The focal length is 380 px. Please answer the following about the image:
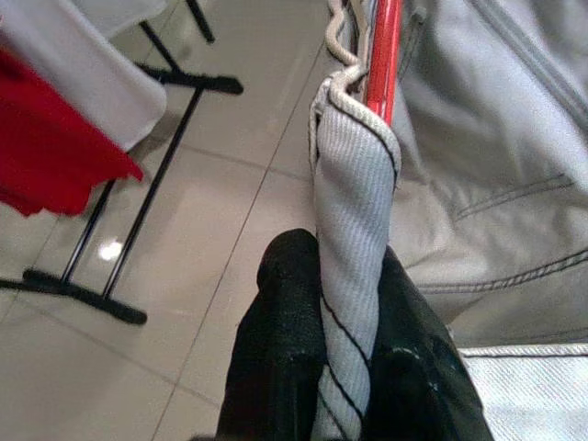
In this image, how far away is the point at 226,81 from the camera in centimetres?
99.4

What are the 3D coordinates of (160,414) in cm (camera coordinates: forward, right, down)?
(82.1, -30.0, 42.7)

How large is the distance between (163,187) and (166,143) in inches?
5.13

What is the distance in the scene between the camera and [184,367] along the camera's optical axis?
0.837 metres

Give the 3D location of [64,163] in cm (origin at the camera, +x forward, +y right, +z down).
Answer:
(75.8, -47.3, -12.0)

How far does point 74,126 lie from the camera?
688 mm

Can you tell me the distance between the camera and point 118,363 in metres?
0.870

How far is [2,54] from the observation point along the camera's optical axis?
54.6 centimetres

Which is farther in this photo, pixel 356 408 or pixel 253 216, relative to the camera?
pixel 253 216

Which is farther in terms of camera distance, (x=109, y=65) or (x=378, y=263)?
(x=109, y=65)

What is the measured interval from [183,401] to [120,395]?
0.156 meters

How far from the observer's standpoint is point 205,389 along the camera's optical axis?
0.813m

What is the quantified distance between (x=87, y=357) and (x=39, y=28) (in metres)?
0.705

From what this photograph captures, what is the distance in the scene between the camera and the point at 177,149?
1006 mm

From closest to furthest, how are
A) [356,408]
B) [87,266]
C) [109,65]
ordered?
[356,408], [109,65], [87,266]

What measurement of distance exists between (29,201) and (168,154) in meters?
0.343

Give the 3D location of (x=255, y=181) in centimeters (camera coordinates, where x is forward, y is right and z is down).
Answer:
(92.7, -9.9, -10.1)

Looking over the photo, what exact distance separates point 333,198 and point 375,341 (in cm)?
2.3

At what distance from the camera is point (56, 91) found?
68.9 centimetres

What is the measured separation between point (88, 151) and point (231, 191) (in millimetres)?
323

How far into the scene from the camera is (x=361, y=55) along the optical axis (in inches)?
2.97

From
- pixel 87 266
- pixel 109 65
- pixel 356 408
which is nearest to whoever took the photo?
pixel 356 408

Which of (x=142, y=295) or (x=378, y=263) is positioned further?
(x=142, y=295)
